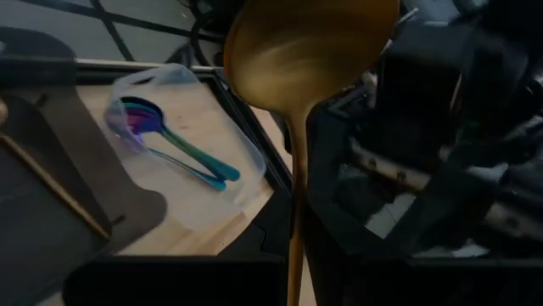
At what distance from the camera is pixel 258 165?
55.8 cm

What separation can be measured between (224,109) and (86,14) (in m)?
1.527

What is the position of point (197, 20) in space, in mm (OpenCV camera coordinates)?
(-677, -1193, 2427)

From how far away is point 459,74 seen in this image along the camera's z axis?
0.486 ft

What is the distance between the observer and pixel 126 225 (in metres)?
0.265

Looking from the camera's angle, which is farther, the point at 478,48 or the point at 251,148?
the point at 251,148

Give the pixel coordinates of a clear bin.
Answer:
[182,144]

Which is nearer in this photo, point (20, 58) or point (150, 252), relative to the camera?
point (20, 58)

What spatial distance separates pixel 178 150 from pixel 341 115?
11.22 inches

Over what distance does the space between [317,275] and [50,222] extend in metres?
0.267

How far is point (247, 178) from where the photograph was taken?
510 millimetres

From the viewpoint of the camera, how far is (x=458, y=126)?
0.550ft

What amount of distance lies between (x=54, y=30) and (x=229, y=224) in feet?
4.999

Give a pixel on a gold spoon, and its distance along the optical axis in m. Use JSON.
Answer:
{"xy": [297, 76], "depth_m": 0.107}

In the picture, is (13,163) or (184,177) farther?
(184,177)

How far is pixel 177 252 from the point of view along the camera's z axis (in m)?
0.327

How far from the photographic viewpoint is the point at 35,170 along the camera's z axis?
249 millimetres

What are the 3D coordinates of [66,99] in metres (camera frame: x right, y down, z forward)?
(-0.208, -0.056, 0.274)

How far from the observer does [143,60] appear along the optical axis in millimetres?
1708
